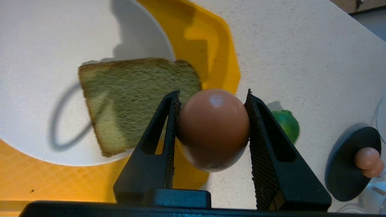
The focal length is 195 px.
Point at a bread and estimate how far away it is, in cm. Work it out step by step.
Position in the image: (133, 100)
Endpoints: (88, 112), (200, 80)
Size in pixels = √((200 − 88)² + (112 − 80)²) = 116 px
True size ≈ 13.1 cm
Depth = focal length × true size ÷ size in pixels = 195 × 13.1 ÷ 116 = 22.0 cm
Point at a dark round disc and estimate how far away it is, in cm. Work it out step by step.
Position in the image: (343, 172)
Endpoints: (337, 199), (367, 126)
Size in pixels = √((367 − 337)² + (199 − 126)²) = 79 px
True size ≈ 19.0 cm
Depth = focal length × true size ÷ size in pixels = 195 × 19.0 ÷ 79 = 46.9 cm
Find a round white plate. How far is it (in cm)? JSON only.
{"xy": [44, 60], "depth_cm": 19.8}
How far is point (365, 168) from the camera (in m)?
0.46
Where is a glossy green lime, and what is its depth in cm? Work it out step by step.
Position in the image: (286, 123)
Endpoints: (280, 110), (298, 137)
Size in pixels = √((298 − 280)² + (137 − 110)²) = 32 px
True size ≈ 5.2 cm
Depth = focal length × true size ÷ size in pixels = 195 × 5.2 ÷ 32 = 31.7 cm
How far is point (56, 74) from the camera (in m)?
0.20
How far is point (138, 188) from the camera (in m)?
0.07
